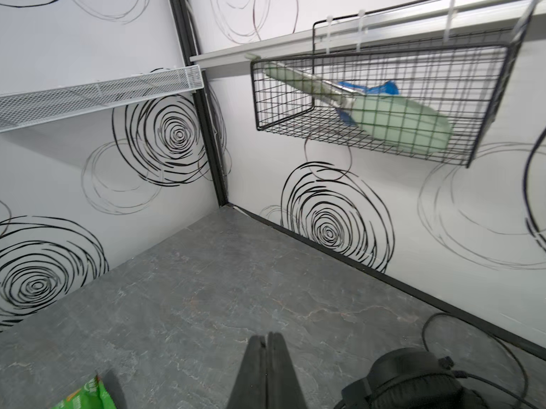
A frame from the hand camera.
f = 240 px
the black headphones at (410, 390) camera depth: 10.0 inches
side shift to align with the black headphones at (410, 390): 6.2 inches to the right
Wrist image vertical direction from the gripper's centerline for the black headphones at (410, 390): Down
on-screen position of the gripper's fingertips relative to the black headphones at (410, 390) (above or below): Above
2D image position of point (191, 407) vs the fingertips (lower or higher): Lower
